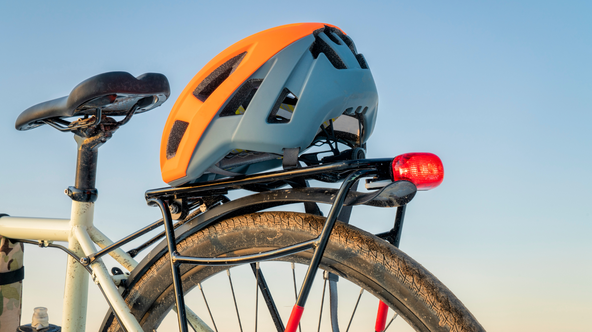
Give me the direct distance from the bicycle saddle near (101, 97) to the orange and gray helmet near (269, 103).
Estimated: 297 millimeters.

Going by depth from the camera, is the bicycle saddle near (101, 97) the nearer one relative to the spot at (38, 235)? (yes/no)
Yes.

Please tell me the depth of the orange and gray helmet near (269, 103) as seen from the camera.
It's about 560 millimeters away.

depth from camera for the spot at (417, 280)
It's 517 millimeters away.

